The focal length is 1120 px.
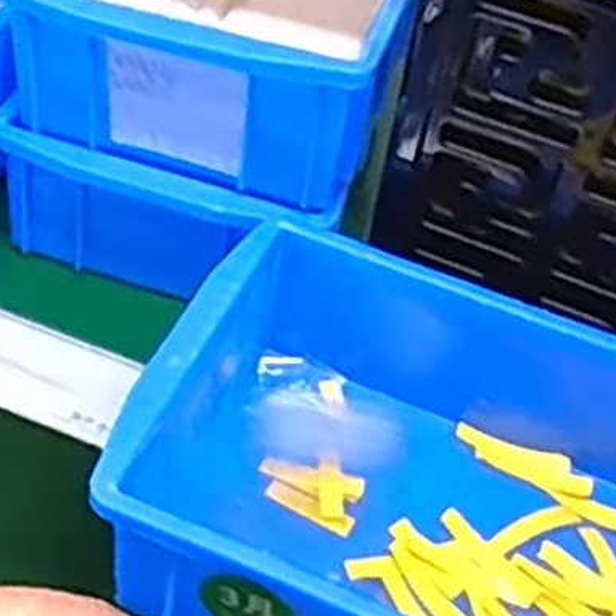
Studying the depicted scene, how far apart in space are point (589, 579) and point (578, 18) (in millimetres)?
171

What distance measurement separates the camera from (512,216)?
371mm

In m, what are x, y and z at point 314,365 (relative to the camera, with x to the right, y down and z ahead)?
(0.002, 0.021, 0.408)

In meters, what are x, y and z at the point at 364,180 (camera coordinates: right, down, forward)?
(0.018, -0.042, 0.376)

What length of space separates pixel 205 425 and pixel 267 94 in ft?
0.363

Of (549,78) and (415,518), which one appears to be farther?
(415,518)

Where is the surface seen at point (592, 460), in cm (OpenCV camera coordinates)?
(9.5, 5.1, 39.2)

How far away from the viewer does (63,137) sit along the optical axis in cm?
39.8

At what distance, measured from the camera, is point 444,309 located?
40.4 cm

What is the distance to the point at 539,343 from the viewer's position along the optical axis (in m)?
0.396

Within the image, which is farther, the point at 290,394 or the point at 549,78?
the point at 290,394

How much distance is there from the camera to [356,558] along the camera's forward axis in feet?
1.167

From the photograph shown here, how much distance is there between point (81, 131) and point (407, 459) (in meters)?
0.162

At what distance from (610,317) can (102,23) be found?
0.631 feet

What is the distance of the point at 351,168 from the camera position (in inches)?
14.82

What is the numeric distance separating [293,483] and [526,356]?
94mm

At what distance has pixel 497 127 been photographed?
13.69 inches

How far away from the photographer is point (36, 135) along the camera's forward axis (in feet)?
1.300

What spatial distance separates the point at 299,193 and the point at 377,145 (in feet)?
0.111

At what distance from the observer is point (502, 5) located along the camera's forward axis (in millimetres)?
313
